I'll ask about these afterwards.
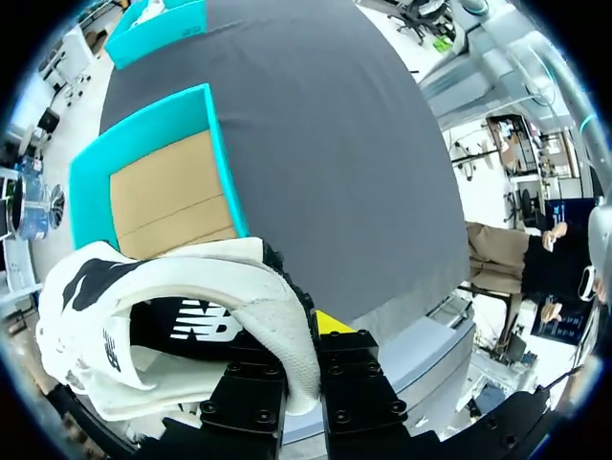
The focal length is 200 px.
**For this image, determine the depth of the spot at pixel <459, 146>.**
1542 millimeters

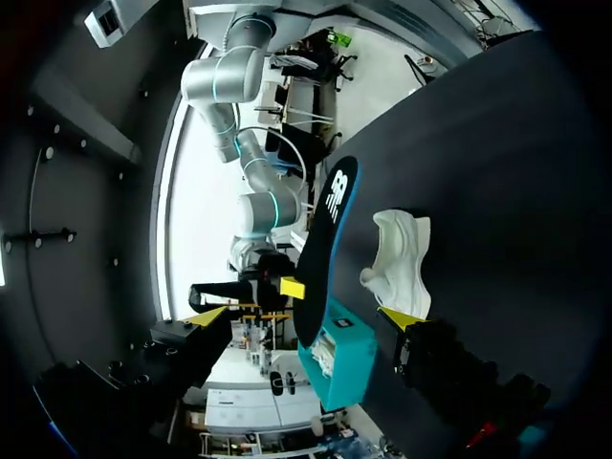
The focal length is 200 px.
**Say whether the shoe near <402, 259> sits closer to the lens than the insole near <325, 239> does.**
no

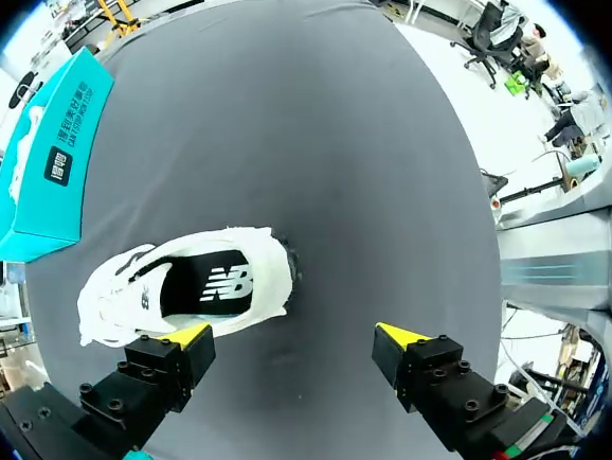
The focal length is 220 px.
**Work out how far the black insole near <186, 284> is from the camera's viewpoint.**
185 millimeters

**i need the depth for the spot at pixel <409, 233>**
255 millimeters

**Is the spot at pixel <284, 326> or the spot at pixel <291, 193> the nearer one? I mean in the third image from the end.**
the spot at pixel <284, 326>

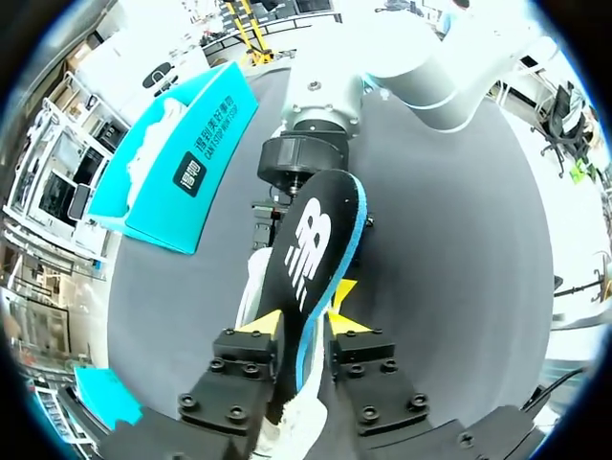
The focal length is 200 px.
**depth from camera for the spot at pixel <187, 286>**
280 millimeters

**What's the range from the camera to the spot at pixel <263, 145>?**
149 millimeters

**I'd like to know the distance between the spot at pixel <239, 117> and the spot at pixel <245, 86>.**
80 millimeters

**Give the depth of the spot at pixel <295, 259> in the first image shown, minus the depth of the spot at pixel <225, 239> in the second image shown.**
-2651 millimeters

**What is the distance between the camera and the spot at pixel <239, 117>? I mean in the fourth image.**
347 millimeters

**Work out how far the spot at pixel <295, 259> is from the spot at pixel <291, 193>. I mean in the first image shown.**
126 millimeters

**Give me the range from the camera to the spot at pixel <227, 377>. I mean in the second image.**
2633 millimeters

